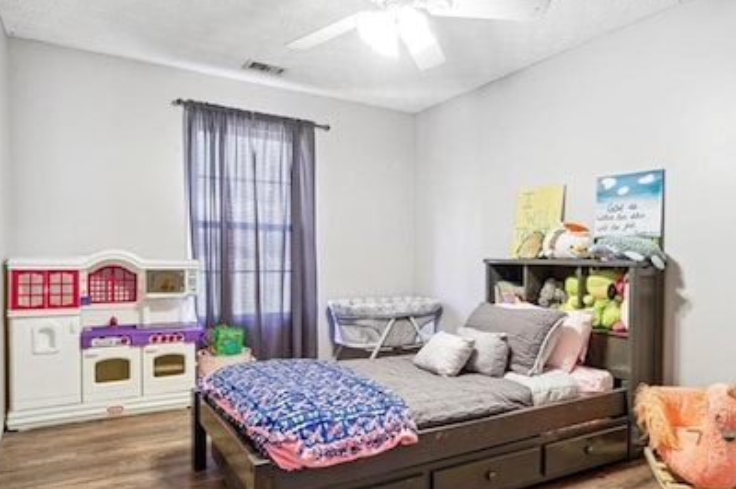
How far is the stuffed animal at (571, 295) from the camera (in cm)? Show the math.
Endpoints: (570, 276), (571, 310)
Real size ≈ 22.5 cm
Size in pixels = √((571 − 570)² + (310 − 276)²) = 34 px
Focal length ≈ 520 px
Distance = focal length × real size ÷ size in pixels = 520 × 22.5 ÷ 34 = 344.1 cm
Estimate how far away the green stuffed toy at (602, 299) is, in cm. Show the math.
Endpoints: (605, 269), (605, 329)
Real size ≈ 36.6 cm
Size in pixels = 329 − 269 = 60 px
Distance = focal length × real size ÷ size in pixels = 520 × 36.6 ÷ 60 = 317.2 cm
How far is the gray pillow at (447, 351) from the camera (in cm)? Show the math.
Endpoints: (422, 346), (467, 363)
Real size ≈ 28.4 cm
Size in pixels = √((467 − 422)² + (363 − 346)²) = 48 px
Distance = focal length × real size ÷ size in pixels = 520 × 28.4 ÷ 48 = 307.7 cm
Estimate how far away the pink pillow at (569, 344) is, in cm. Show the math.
Endpoints: (583, 309), (562, 370)
Real size ≈ 39.3 cm
Size in pixels = √((583 − 562)² + (370 − 309)²) = 65 px
Distance = focal length × real size ÷ size in pixels = 520 × 39.3 ÷ 65 = 314.4 cm
